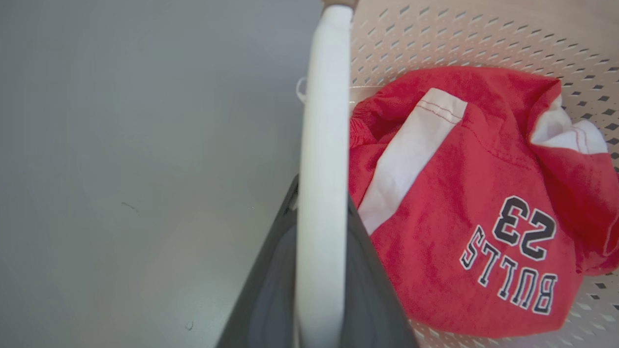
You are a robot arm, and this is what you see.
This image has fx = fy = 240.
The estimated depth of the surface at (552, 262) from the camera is 12.8 centimeters.
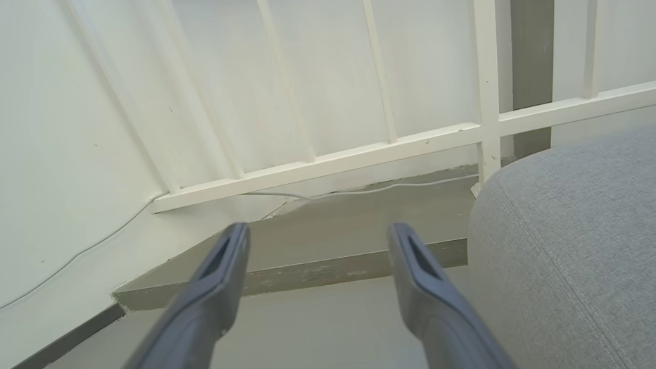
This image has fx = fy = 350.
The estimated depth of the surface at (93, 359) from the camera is 76.4 centimeters.
